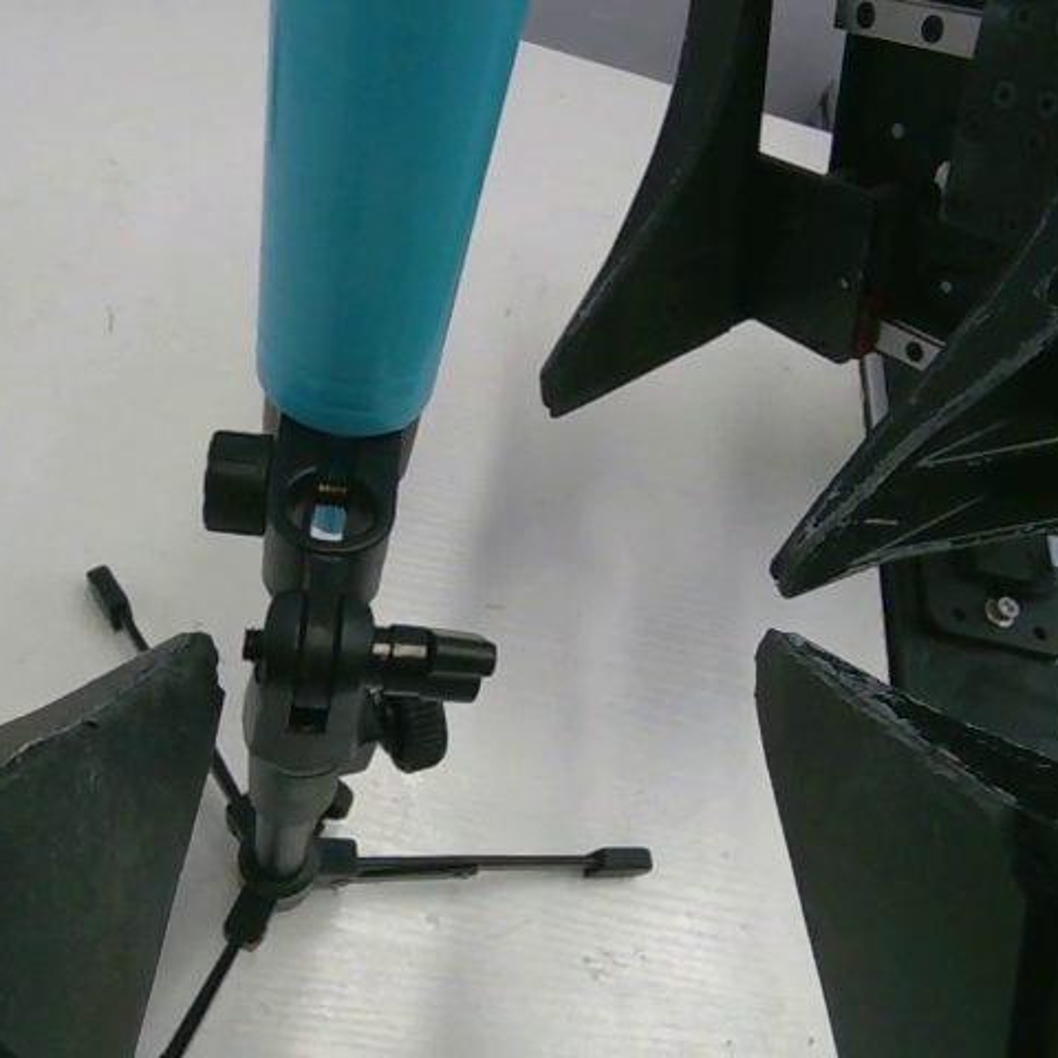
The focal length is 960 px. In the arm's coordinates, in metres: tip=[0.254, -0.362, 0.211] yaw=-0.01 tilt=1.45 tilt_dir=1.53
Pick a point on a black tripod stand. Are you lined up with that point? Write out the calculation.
Black tripod stand: pixel (355, 682)
Spot straight below the gripper: (444, 747)
Gap right in the picture ~ -0.021 m
Gap up in the picture ~ -0.007 m, ignoring height (the point only appears above the landing spot because of the viewpoint)
Picture right, in the arm's axes = (cos(yaw), sin(yaw)) = (cos(-0.01), sin(-0.01)) = (1.000, -0.010)
Picture up, in the arm's axes = (-sin(yaw), cos(yaw)) = (0.010, 1.000)
Move = gap right * picture right + gap up * picture up = -0.021 * (1.000, -0.010) + (-0.007) * (0.010, 1.000) = (-0.021, -0.007) m
Target = tip + move = (0.254, -0.362) + (-0.021, -0.007) = (0.233, -0.369) m
Distance to move = sqrt((-0.021)**2 + (-0.007)**2) = 0.022 m
Lined up (within 0.02 m)? 0.022 >= 0.02, so no
